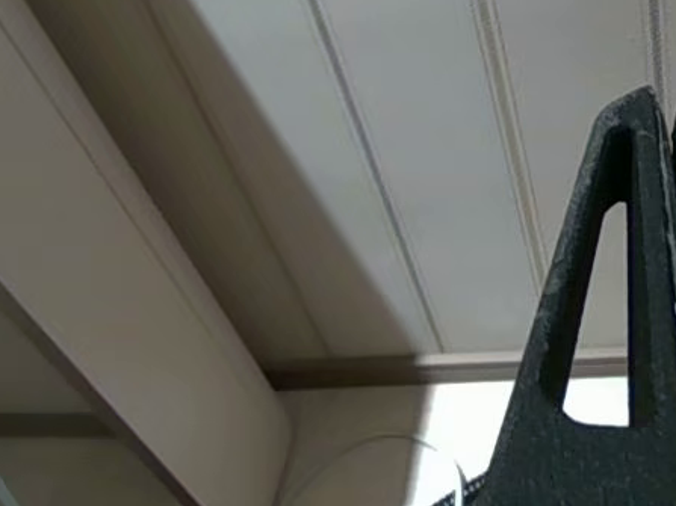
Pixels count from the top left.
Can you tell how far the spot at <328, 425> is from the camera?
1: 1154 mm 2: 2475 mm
1
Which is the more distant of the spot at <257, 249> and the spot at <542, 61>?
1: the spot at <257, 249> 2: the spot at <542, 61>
1
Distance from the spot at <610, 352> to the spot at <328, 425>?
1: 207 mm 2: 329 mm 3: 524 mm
2
